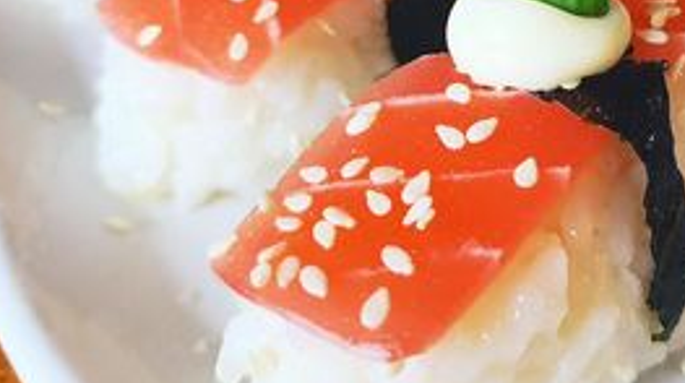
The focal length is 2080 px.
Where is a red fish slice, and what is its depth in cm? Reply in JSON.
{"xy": [410, 207], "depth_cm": 16.0}
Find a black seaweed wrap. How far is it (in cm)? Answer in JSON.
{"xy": [665, 181], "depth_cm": 16.7}
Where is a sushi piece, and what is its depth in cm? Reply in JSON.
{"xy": [496, 227], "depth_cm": 15.9}
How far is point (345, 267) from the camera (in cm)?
15.7
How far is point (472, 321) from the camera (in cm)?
15.9
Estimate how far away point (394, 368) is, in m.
0.157
